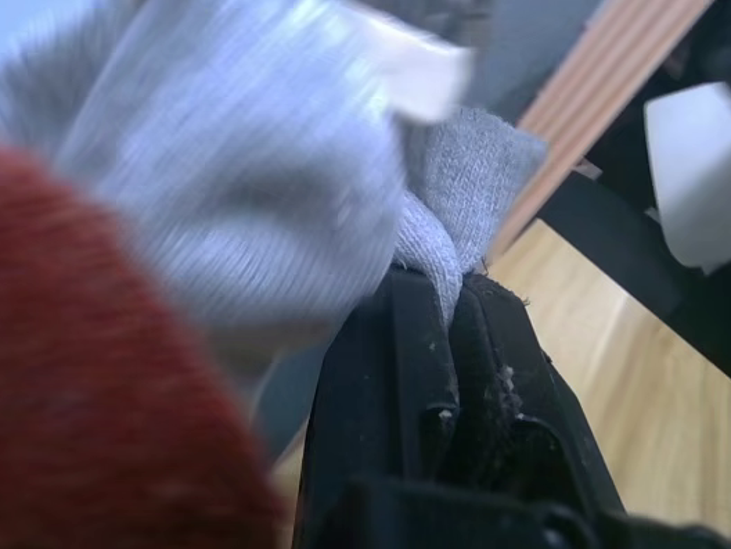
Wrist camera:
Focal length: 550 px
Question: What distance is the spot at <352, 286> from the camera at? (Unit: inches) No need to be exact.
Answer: 3 in.

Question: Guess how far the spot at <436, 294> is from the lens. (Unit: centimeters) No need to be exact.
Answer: 7 cm or so.

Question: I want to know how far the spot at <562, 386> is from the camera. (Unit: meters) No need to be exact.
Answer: The depth is 0.07 m.

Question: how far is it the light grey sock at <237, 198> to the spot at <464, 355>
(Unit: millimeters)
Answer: Somewhere around 34 mm.

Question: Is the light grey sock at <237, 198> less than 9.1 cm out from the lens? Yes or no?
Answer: yes

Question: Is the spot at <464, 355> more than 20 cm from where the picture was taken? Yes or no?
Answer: no

